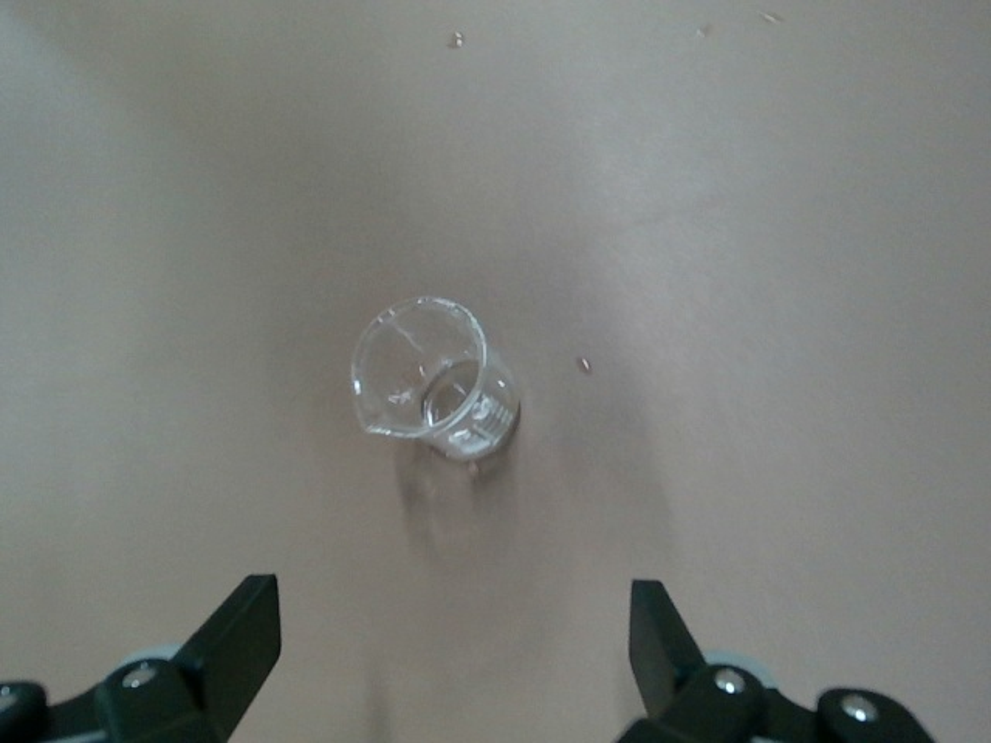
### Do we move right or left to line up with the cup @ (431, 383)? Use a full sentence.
The lateral correction needed for the cup @ (431, 383) is to the left.

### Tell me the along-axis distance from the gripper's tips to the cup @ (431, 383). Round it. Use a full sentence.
Only counting the approach direction, the cup @ (431, 383) is forward of the fingertip plane by 10 centimeters.

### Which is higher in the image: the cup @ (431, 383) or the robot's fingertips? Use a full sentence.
The cup @ (431, 383) is higher in the image.

